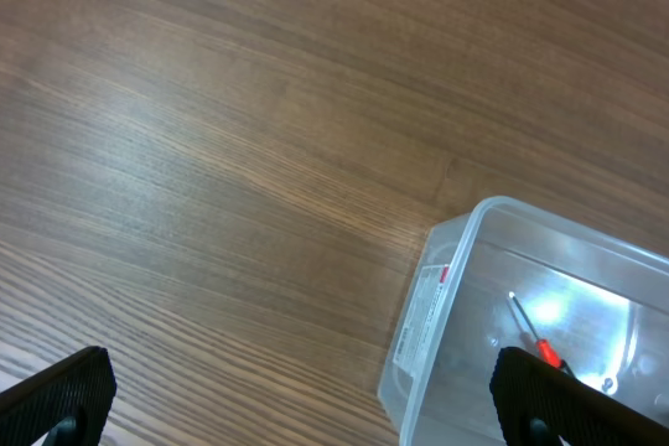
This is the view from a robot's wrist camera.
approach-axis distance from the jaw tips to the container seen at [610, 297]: 0.23m
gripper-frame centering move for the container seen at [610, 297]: Right: 0.28m, down: 0.15m
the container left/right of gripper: Right
